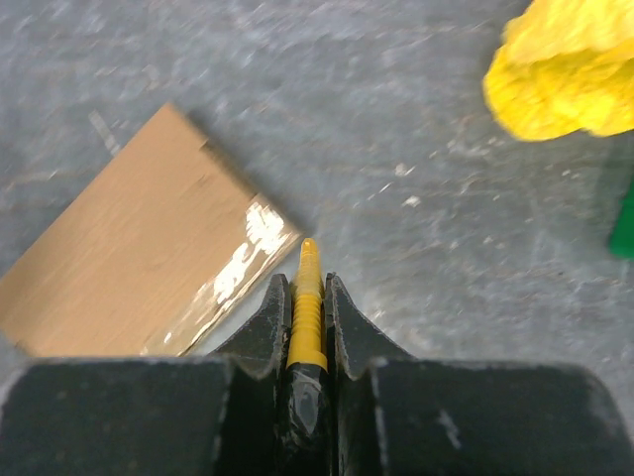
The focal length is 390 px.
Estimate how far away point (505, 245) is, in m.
0.293
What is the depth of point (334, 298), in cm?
11.6
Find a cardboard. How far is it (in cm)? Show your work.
Position in the image: (165, 240)
Endpoints: (72, 203), (204, 332)
Apparent size = √((204 - 72)² + (332 - 203)²) = 185 px
True size ≈ 12.7 cm
Distance from the camera = focal length · true size / apparent size = 390 · 12.7 / 185 = 26.8 cm
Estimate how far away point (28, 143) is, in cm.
29.7
